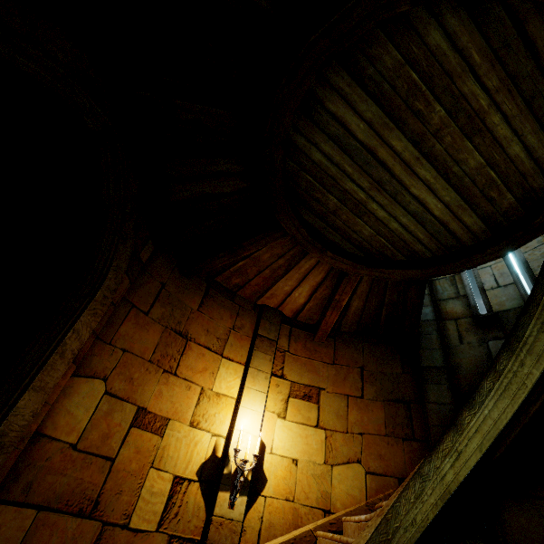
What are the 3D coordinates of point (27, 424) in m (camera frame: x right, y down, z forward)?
(-2.60, 1.62, 3.18)

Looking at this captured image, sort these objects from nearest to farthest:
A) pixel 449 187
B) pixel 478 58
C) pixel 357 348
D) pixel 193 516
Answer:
pixel 478 58 → pixel 449 187 → pixel 193 516 → pixel 357 348

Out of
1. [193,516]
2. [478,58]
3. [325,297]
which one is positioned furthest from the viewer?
[325,297]

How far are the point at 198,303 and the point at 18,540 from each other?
3633 millimetres

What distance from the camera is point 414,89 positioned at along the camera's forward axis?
9.31ft

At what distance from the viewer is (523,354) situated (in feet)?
10.3

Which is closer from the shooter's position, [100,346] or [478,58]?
[478,58]

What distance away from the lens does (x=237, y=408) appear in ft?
17.2

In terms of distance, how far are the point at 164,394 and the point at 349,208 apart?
13.3 ft

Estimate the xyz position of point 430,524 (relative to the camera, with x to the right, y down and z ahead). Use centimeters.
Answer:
(158, 252, 290)

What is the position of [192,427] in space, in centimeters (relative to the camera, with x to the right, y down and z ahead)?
(-129, 253, 479)

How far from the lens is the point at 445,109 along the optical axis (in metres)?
2.91

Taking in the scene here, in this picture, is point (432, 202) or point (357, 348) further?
point (357, 348)

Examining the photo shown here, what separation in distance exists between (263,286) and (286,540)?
13.3 feet

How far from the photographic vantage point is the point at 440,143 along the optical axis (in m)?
3.17

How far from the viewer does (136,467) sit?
13.4ft

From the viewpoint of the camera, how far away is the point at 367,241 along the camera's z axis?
4.39m

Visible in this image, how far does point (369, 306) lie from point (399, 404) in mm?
1985

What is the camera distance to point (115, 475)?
3904mm

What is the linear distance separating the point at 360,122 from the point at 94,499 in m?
5.49

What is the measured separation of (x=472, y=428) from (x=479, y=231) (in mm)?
2487

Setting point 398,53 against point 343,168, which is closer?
point 398,53

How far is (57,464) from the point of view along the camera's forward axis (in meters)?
3.48
